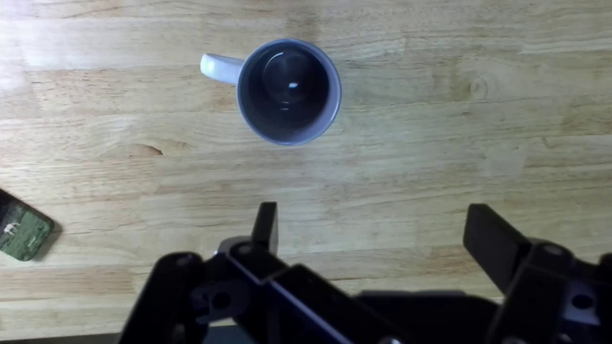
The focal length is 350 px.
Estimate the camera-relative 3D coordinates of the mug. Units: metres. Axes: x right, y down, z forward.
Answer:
(-0.025, -0.107, 0.396)
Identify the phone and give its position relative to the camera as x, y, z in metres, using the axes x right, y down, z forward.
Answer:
(-0.353, 0.066, 0.441)
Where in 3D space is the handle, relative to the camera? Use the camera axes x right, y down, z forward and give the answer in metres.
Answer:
(-0.074, -0.089, 0.295)
